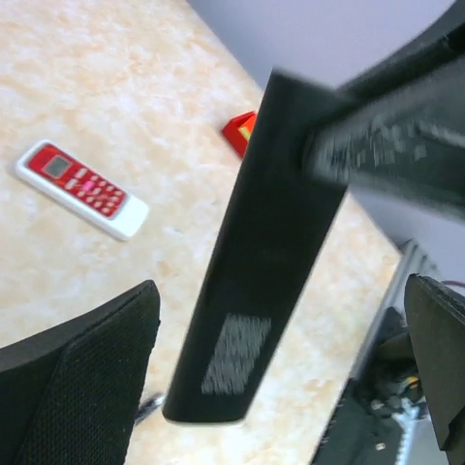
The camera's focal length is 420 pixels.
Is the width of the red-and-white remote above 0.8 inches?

Yes.

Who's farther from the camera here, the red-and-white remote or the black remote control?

The red-and-white remote.

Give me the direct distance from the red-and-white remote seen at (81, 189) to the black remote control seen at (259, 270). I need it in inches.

Approx. 14 inches.

